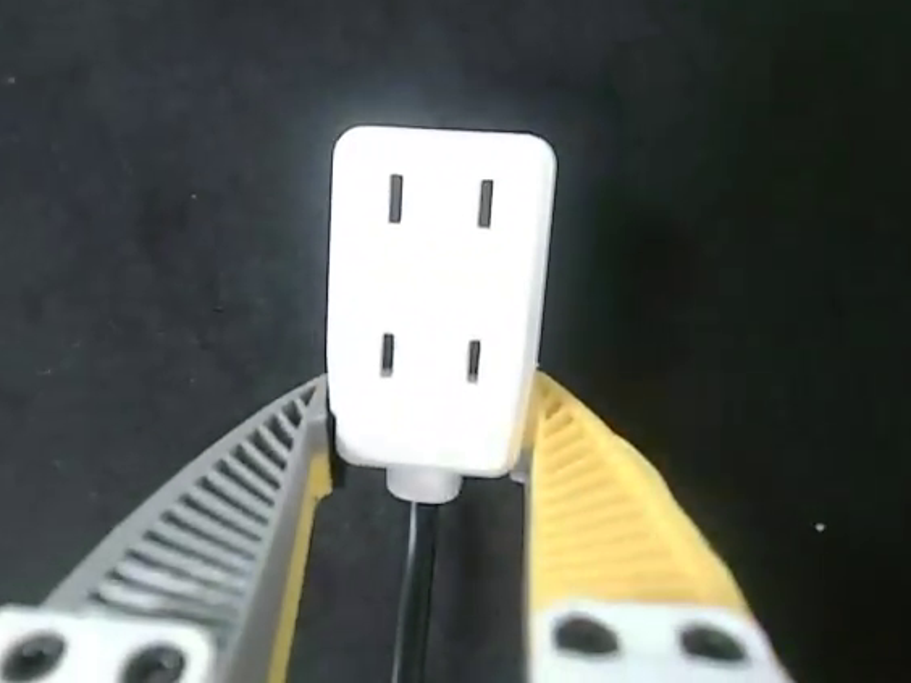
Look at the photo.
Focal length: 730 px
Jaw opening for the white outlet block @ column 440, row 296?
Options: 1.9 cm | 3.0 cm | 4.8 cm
3.0 cm
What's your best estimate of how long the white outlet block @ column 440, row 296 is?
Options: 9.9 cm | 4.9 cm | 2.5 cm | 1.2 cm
4.9 cm
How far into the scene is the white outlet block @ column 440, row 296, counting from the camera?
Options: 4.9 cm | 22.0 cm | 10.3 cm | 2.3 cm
10.3 cm
